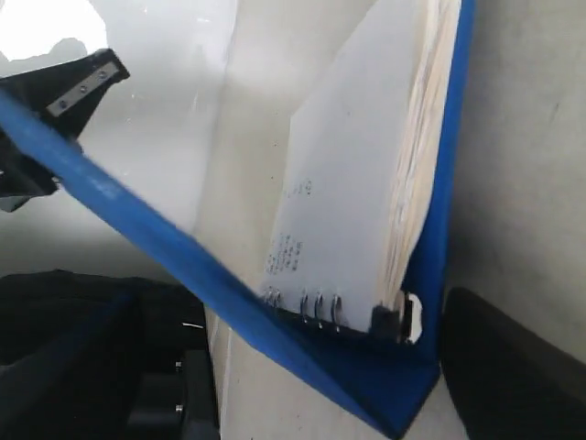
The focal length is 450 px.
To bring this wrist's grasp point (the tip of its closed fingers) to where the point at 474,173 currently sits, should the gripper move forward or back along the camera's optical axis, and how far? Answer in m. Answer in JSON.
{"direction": "forward", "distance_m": 0.027}

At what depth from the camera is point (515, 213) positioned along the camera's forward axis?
12.9 centimetres

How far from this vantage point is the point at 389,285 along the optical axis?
0.381 ft

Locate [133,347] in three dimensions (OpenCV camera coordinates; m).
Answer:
(-0.039, 0.036, 0.111)

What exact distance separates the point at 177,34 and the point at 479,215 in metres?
0.801

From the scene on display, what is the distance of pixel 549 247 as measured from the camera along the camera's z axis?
11.7cm

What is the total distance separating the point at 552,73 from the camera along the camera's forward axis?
12.4 cm

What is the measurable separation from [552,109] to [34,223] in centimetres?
93.4

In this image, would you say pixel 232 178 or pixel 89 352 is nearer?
pixel 89 352

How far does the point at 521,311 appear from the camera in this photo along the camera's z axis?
0.122 m

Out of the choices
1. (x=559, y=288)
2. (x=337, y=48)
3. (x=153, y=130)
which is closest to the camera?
(x=559, y=288)

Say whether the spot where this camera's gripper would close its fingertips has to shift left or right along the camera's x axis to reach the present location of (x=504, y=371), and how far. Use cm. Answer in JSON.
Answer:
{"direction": "right", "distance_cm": 4.1}

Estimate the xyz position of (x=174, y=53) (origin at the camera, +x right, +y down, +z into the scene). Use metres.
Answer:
(-0.216, -0.272, 0.837)

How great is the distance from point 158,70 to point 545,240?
0.821m

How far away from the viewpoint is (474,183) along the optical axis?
14.7 cm

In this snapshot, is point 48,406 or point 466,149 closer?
point 48,406

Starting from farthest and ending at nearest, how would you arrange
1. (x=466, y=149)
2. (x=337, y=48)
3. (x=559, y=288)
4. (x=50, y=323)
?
(x=50, y=323) → (x=337, y=48) → (x=466, y=149) → (x=559, y=288)

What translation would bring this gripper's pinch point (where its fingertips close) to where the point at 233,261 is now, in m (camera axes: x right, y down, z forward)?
(-0.062, 0.034, 0.372)

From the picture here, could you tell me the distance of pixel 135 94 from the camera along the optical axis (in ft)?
2.744

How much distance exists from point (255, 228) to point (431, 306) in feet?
1.019

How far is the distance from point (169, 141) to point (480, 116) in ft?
2.625

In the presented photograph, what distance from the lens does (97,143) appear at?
843 millimetres

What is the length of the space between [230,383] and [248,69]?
38.7cm

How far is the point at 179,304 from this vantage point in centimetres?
67.8

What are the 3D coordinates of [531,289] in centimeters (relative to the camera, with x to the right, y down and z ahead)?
(6.3, 2.3, 12.0)

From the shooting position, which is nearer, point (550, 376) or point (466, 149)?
point (550, 376)

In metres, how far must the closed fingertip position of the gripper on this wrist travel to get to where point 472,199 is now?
0.072
